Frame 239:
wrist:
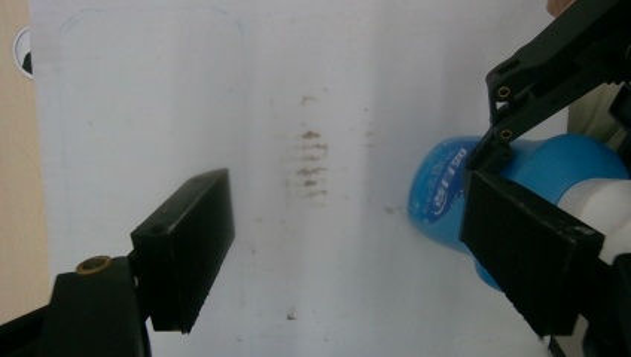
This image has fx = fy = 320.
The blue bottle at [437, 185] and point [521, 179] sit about 8 cm from each other.
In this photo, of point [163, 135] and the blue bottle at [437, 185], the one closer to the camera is the blue bottle at [437, 185].
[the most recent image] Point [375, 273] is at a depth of 31 cm.
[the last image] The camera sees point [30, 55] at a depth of 32 cm.
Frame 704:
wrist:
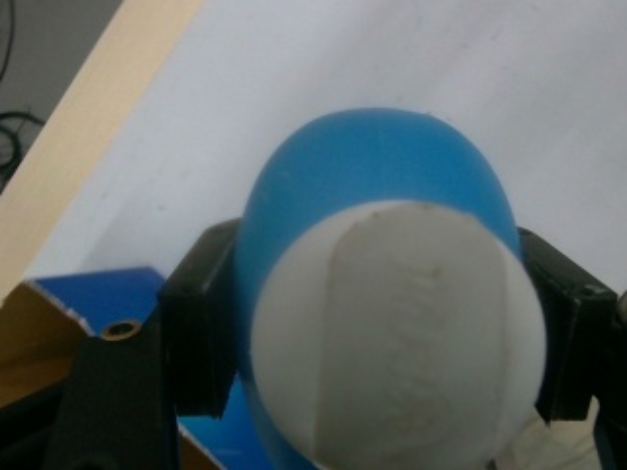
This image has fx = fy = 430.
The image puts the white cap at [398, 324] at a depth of 6 cm.
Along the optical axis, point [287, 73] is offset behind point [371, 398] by 37 cm.
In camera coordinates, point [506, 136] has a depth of 40 cm.
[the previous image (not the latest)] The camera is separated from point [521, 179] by 15 cm.
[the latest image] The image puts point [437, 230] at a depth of 7 cm.
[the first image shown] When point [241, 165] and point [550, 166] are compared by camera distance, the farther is point [241, 165].
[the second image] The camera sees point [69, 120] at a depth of 50 cm.
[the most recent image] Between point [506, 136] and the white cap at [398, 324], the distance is 39 cm.
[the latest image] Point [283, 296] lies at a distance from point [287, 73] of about 41 cm.
